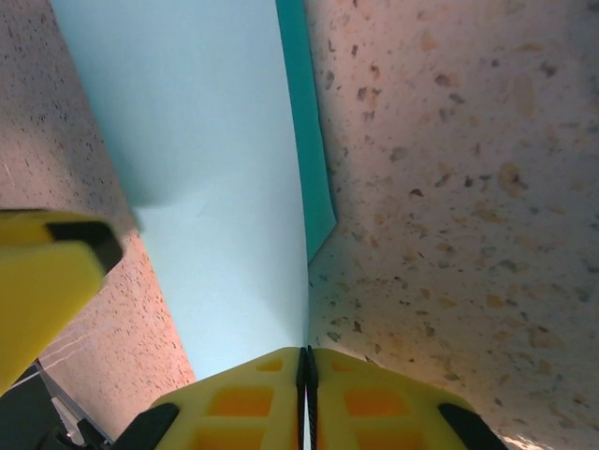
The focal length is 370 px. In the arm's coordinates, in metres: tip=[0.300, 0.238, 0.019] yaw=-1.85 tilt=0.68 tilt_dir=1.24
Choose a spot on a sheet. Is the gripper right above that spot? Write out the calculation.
Sheet: at (207, 159)
Going straight down, the gripper lands at: (333, 339)
Offset right in the image ≈ -0.042 m
Offset up in the image ≈ 0.045 m
Image right, in the arm's axes = (cos(yaw), sin(yaw)) = (cos(-1.85), sin(-1.85)) = (-0.276, -0.961)
Image up, in the arm's axes = (-sin(yaw), cos(yaw)) = (0.961, -0.276)
Move = offset right * image right + offset up * image up = -0.042 * (-0.276, -0.961) + 0.045 * (0.961, -0.276) = (0.055, 0.028) m
New position = tip + move = (0.300, 0.238) + (0.055, 0.028) = (0.355, 0.266) m
Distance to move = sqrt(0.055^2 + 0.028^2) = 0.062 m
Lined up (within 0.02 m)? 0.062 >= 0.02, so no
